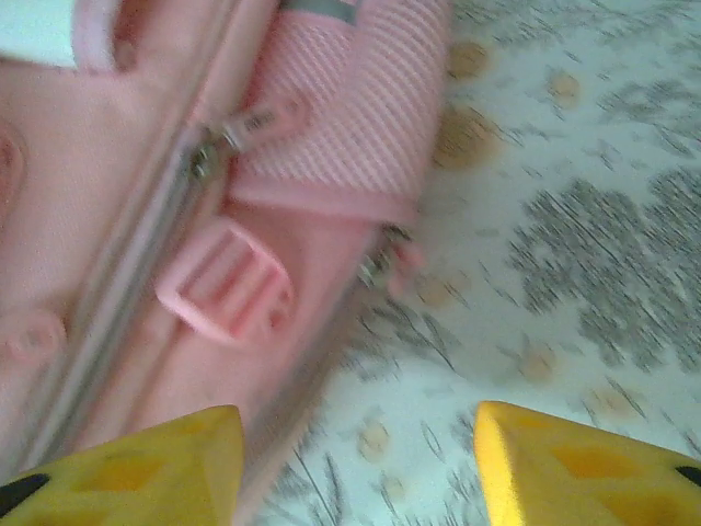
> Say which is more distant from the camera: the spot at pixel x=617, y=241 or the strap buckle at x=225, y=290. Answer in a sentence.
Of the spot at pixel x=617, y=241 and the strap buckle at x=225, y=290, the more remote from the camera is the spot at pixel x=617, y=241.
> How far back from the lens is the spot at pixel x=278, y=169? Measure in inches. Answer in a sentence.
The distance from the camera to the spot at pixel x=278, y=169 is 5.6 inches.
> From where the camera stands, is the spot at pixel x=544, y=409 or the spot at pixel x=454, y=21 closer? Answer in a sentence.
Of the spot at pixel x=454, y=21 and the spot at pixel x=544, y=409, the one nearer the lens is the spot at pixel x=544, y=409.
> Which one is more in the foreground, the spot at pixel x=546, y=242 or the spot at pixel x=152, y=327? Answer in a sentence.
Between the spot at pixel x=546, y=242 and the spot at pixel x=152, y=327, the one more in the foreground is the spot at pixel x=152, y=327.
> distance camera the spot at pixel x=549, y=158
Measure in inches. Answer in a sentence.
Judging by eye, the spot at pixel x=549, y=158 is 7.0 inches from the camera.
